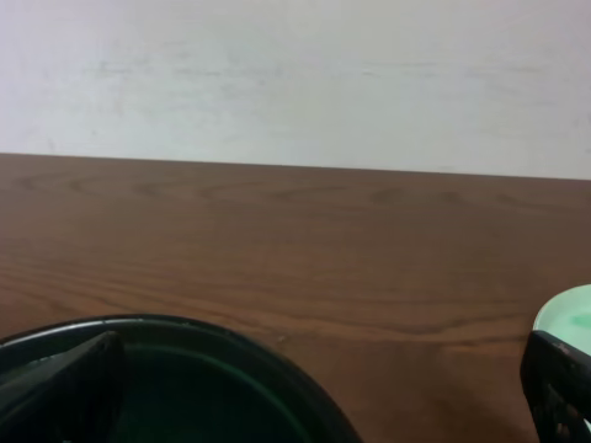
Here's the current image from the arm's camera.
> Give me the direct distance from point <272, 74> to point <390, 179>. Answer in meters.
0.222 meters.
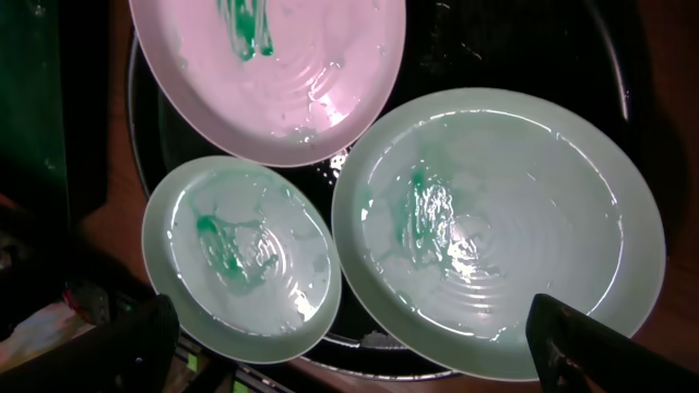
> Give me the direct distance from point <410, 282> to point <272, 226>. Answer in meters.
0.119 meters.
